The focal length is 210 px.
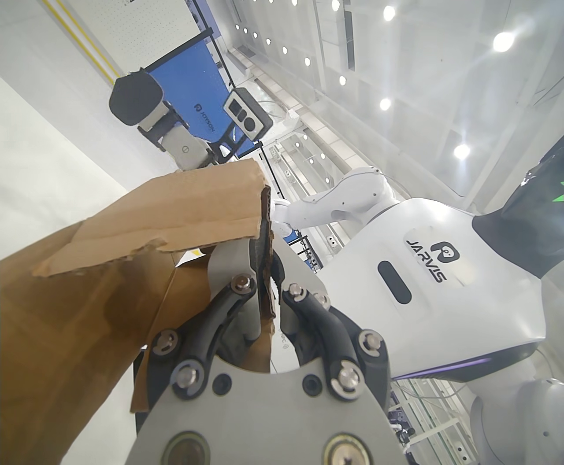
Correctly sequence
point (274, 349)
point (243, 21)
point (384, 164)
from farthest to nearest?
1. point (243, 21)
2. point (384, 164)
3. point (274, 349)

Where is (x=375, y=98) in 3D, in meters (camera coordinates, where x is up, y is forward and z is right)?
(3.020, 4.464, 2.323)

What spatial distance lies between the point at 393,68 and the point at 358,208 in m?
5.02

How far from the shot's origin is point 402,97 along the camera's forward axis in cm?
397.1

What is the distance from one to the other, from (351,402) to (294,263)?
6.5 cm

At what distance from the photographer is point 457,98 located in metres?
3.20

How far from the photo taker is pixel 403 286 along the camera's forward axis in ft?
0.97

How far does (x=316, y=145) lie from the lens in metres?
6.34

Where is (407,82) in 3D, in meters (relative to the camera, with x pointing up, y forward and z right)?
(2.866, 3.717, 2.577)

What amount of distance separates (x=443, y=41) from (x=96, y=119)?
4.70 m

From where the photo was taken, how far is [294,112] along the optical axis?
20.369 ft

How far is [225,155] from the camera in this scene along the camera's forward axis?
0.37 m

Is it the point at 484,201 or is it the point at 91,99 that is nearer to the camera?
the point at 91,99

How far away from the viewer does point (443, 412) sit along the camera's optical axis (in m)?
4.13

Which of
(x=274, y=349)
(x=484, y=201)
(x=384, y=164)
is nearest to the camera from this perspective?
(x=274, y=349)

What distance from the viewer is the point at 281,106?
6.17 m

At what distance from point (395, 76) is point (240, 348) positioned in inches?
214.01

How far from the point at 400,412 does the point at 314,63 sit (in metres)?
8.75

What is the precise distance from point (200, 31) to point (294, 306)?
2945 mm

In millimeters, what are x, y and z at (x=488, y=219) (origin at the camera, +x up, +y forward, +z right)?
(26, 319, 354)

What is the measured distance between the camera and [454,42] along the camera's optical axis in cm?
274.2

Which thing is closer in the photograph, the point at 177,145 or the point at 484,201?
the point at 177,145

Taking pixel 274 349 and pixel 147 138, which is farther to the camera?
pixel 274 349
